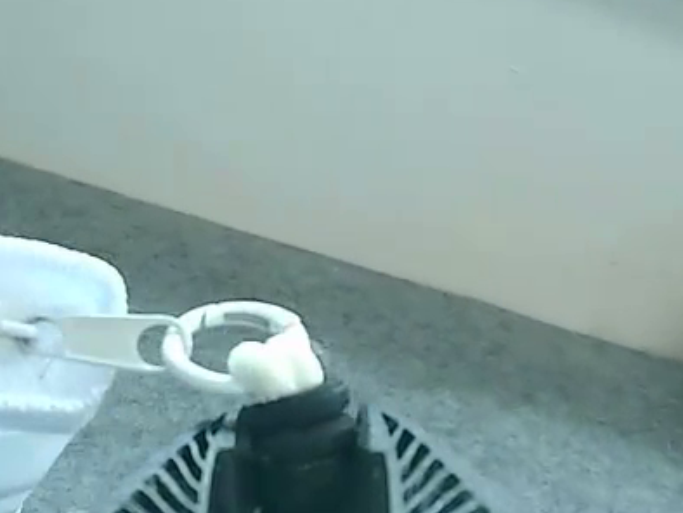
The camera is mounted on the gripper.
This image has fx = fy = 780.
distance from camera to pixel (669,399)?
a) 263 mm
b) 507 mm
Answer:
b) 507 mm
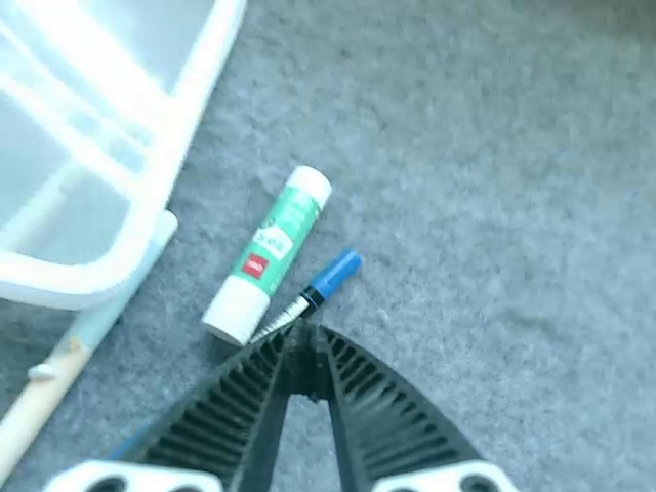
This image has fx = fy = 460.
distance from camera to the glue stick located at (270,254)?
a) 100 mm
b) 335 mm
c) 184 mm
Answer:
c) 184 mm
